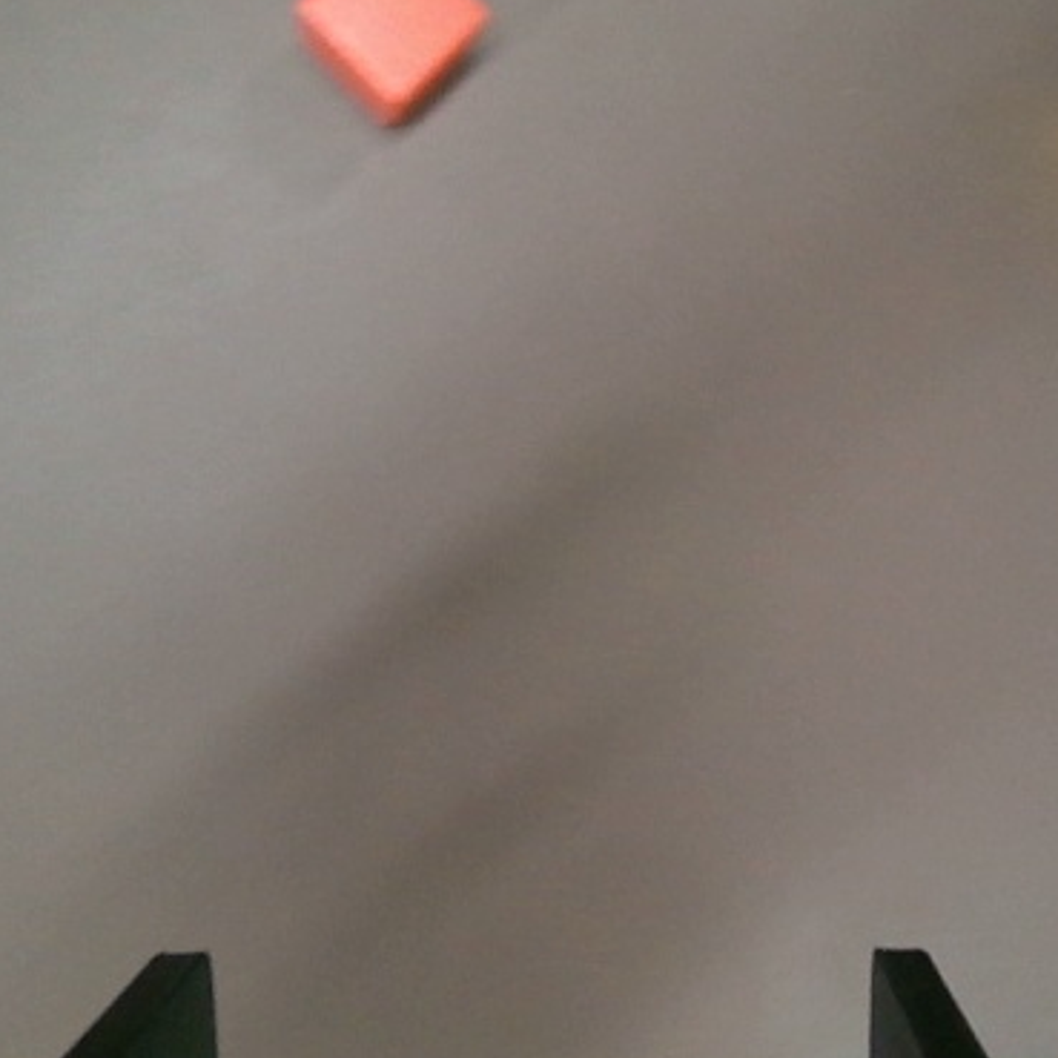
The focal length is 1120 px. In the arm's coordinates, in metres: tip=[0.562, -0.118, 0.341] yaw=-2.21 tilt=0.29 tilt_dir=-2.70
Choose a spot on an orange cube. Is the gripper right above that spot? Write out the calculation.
Orange cube: at (388, 15)
Going straight down, the gripper lands at: (393, 526)
Error right in the picture ≈ 0.008 m
Error up in the picture ≈ 0.204 m
Picture right, in the arm's axes = (cos(yaw), sin(yaw)) = (cos(-2.21), sin(-2.21)) = (-0.597, -0.803)
Picture up, in the arm's axes = (-sin(yaw), cos(yaw)) = (0.803, -0.597)
Move = error right × picture right + error up × picture up = 0.008 × (-0.597, -0.803) + 0.204 × (0.803, -0.597) = (0.159, -0.128) m
Goal = tip + move = (0.562, -0.118) + (0.159, -0.128) = (0.721, -0.246) m
Distance to move = √(0.159² + (-0.128)²) = 0.204 m
Lined up (within 0.02 m)? 0.204 ≥ 0.02, so no
